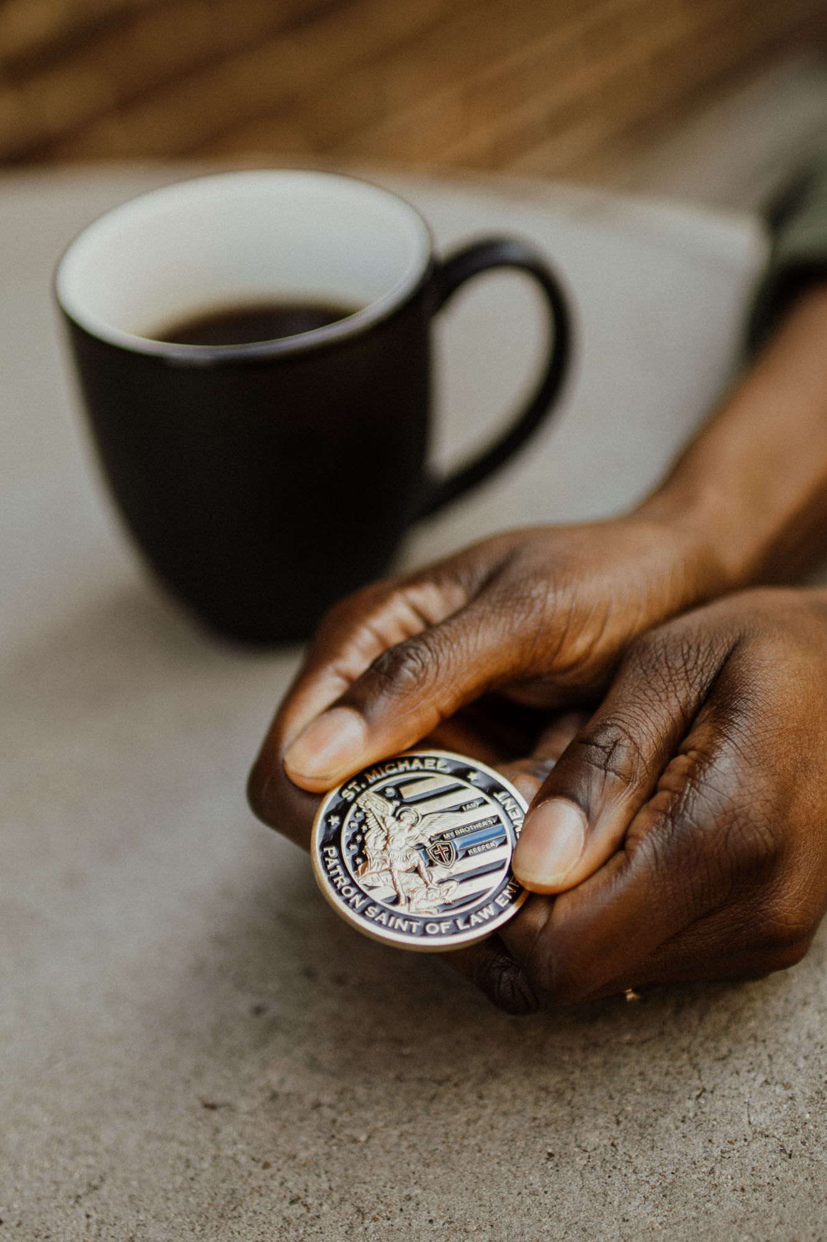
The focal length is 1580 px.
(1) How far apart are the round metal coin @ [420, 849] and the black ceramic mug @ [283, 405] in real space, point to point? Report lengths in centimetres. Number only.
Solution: 11.2
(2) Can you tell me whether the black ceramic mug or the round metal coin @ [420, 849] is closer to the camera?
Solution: round metal coin
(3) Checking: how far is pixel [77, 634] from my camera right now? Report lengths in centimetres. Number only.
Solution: 44.3
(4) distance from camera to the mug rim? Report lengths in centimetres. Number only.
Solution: 36.0
